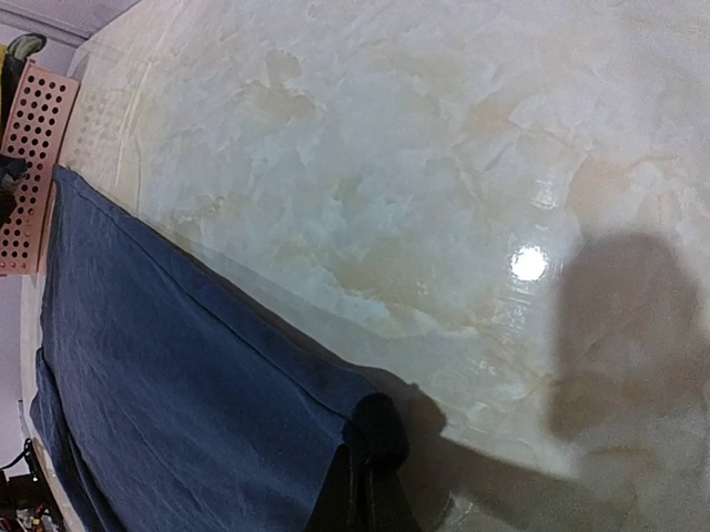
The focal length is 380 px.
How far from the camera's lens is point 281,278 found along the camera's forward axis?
0.139 metres

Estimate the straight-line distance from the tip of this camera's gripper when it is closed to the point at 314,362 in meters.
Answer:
0.042

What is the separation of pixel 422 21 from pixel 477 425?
0.133 m

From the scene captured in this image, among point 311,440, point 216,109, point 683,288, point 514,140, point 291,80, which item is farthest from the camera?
point 216,109

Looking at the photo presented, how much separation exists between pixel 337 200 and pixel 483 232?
5.1 centimetres

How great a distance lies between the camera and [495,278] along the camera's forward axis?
0.322 ft

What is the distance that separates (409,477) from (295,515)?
1.06 inches

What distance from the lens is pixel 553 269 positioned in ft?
0.295

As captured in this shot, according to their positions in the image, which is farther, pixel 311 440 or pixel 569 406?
pixel 311 440

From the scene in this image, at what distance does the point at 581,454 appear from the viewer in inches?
3.16

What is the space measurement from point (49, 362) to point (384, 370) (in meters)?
0.438

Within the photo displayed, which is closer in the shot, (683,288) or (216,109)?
(683,288)

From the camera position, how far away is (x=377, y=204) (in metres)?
0.119

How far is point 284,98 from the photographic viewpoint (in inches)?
5.75

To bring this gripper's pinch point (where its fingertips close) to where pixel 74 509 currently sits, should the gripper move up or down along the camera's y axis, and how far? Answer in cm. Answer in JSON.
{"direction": "down", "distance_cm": 17.5}

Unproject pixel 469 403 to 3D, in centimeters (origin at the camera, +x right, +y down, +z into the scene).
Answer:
(3.2, 3.9, 9.9)

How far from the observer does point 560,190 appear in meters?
0.090

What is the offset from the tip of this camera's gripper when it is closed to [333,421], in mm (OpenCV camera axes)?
(-9, -2, 23)

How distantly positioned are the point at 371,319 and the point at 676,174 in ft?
0.327

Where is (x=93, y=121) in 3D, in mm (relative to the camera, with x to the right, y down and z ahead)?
(-262, -143, 296)

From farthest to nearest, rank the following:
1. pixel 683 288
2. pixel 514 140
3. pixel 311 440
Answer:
pixel 311 440 → pixel 514 140 → pixel 683 288

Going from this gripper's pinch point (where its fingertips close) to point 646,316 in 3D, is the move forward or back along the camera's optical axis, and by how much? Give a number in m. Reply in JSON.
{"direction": "back", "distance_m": 0.018}

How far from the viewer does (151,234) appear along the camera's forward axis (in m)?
0.195

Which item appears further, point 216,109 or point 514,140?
point 216,109

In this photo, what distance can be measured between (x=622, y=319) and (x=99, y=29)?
0.621 meters

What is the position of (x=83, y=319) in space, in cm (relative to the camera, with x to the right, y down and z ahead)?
(-23.0, 4.6, 26.0)

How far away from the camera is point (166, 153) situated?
195 millimetres
